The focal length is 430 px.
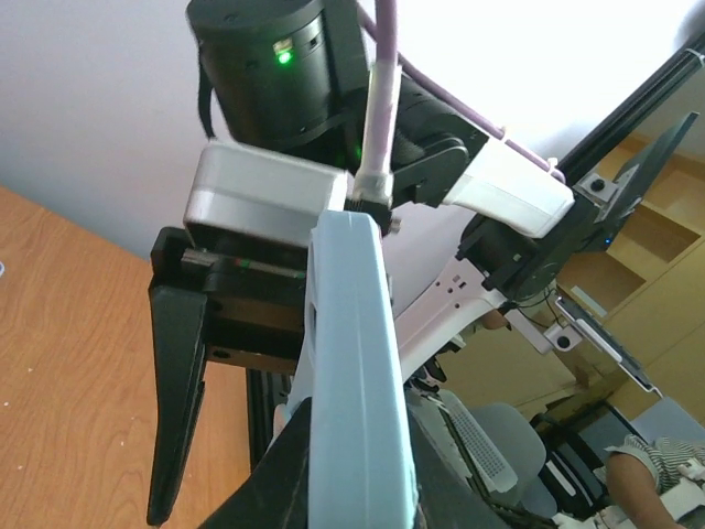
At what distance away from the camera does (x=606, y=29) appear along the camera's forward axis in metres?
0.694

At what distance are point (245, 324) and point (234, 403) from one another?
0.419 metres

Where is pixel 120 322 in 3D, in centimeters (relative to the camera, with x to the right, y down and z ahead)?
(-28.6, 7.1, 53.7)

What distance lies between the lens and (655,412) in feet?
9.626

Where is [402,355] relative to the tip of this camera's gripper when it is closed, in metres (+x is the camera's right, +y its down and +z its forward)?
(0.060, 0.067, 0.395)

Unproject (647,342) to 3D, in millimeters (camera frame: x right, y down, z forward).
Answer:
(2258, 578, 3229)

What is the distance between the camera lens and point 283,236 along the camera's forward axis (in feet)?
0.401

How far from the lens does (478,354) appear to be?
323.9 cm

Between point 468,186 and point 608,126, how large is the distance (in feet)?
2.039

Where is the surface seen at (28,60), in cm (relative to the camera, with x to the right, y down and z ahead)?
(-40.7, -26.1, 54.1)

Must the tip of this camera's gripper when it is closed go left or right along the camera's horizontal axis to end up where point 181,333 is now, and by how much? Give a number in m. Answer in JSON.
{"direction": "left", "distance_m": 0.063}

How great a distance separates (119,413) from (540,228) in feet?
1.510

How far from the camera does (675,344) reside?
3130 mm

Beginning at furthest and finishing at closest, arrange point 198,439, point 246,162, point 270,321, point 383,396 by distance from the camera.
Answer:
point 198,439 → point 270,321 → point 246,162 → point 383,396

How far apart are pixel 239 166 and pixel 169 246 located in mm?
72

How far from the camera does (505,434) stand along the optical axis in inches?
59.33

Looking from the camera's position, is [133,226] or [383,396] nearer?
[383,396]

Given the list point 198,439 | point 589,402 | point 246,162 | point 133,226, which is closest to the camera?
point 246,162

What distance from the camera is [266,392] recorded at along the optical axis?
24.80 inches

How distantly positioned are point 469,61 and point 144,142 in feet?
1.656

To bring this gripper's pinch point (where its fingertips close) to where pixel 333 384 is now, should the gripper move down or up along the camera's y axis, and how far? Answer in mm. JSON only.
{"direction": "up", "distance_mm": 17}

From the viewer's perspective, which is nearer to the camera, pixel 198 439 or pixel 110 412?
pixel 110 412

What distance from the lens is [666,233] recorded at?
3585 millimetres

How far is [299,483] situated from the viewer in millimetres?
64

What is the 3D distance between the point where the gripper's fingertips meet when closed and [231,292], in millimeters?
91

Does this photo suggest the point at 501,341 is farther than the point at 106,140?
Yes

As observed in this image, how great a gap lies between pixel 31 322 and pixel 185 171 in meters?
0.304
